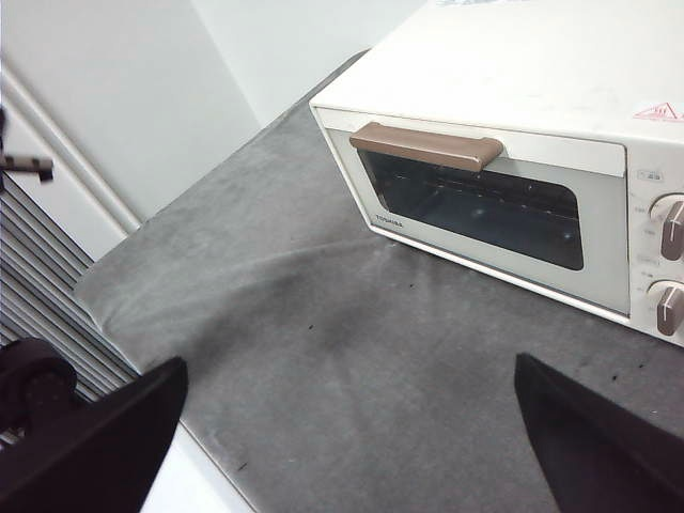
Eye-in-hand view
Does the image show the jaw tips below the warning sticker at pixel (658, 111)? yes
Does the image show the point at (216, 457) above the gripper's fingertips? no
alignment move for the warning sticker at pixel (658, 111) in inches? 6.8 right, then 1.9 up
